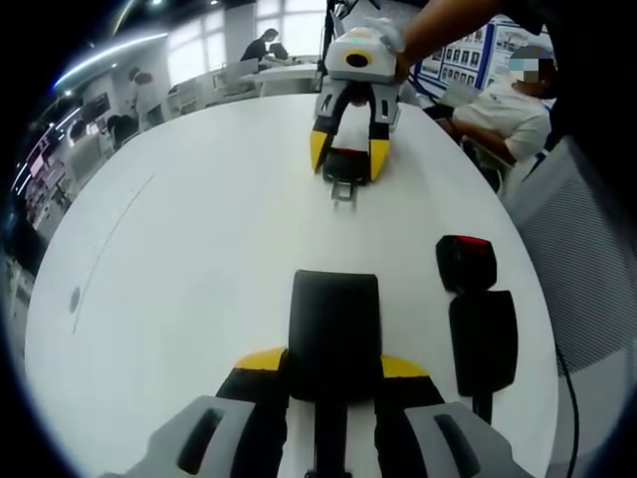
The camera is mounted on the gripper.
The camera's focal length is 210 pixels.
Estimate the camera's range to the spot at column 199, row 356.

11.6 cm

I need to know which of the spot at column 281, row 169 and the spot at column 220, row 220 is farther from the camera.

The spot at column 281, row 169

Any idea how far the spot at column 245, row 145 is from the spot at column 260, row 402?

33.3 cm

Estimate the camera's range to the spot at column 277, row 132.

30.7 cm

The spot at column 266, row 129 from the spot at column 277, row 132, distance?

3.1 cm

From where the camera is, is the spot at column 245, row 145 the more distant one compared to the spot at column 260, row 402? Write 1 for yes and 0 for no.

1

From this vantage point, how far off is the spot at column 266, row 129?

31.8 cm

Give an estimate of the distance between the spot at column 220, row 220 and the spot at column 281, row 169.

9.9 cm

